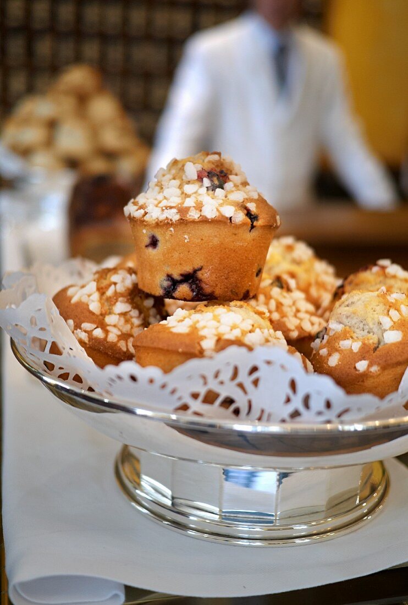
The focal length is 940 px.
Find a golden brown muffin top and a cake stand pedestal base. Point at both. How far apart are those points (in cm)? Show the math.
Golden brown muffin top: at (202, 193), depth ≈ 47.6 cm
Cake stand pedestal base: at (251, 498), depth ≈ 44.2 cm
Difference in the image plane ≈ 14.9 cm
Depth difference = 47.6 - 44.2 = 3.4 cm
Distance = sqrt(difference in the image plane^2 + depth difference^2) = sqrt(14.9^2 + 3.4^2) = 15.3 cm
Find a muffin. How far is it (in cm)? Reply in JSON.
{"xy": [205, 334], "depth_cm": 43.2}
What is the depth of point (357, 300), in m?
0.470
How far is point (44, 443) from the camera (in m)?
0.522
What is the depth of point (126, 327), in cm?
48.1
